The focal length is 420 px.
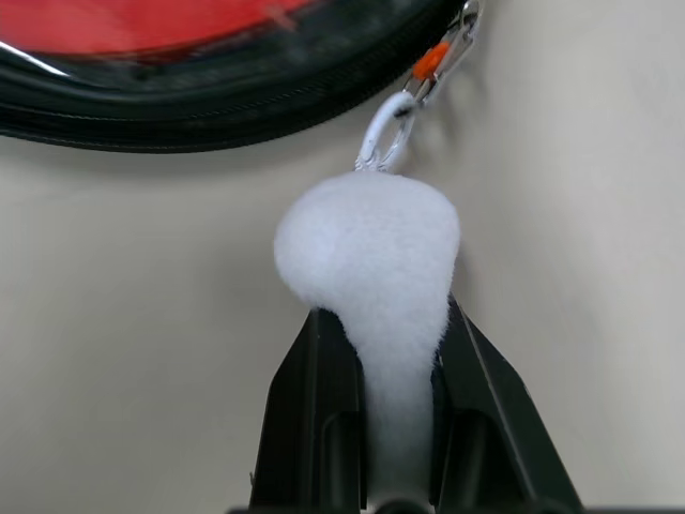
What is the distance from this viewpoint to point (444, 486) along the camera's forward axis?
0.063 m

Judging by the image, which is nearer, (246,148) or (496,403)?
(496,403)

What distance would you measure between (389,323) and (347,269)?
0.011 m

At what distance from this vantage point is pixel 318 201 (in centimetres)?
8.3

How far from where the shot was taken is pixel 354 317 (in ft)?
0.224

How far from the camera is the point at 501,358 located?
0.068m

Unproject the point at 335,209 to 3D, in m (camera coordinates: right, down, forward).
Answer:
(0.000, -0.009, 0.076)

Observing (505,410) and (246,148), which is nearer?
(505,410)

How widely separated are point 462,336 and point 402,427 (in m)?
0.017

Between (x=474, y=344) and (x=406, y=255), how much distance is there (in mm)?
18

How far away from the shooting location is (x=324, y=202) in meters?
0.080

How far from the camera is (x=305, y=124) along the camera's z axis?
4.44 inches

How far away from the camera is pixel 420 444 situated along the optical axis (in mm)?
63

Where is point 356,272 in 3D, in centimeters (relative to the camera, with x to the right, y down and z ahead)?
(0.3, 0.3, 6.9)

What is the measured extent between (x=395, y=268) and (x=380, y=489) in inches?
1.35

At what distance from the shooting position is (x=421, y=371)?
0.211ft

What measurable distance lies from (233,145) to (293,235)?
0.041 m

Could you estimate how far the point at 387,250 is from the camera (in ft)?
0.226

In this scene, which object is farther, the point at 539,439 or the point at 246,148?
the point at 246,148

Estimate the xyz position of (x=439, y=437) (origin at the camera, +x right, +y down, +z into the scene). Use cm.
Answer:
(1.5, 2.7, 6.2)
